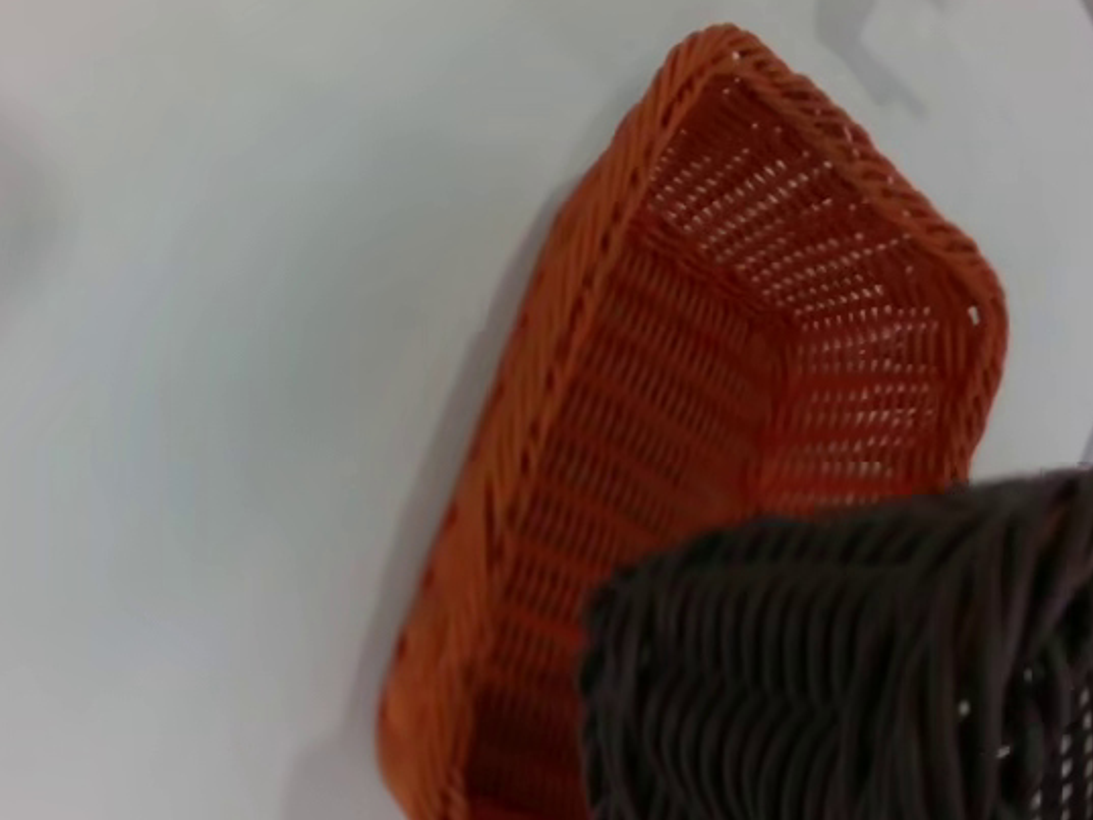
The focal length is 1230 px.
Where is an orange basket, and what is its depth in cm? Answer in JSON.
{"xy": [733, 389], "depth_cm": 52.1}
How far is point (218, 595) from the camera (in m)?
0.382
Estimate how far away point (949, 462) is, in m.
0.489
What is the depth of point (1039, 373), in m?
0.665
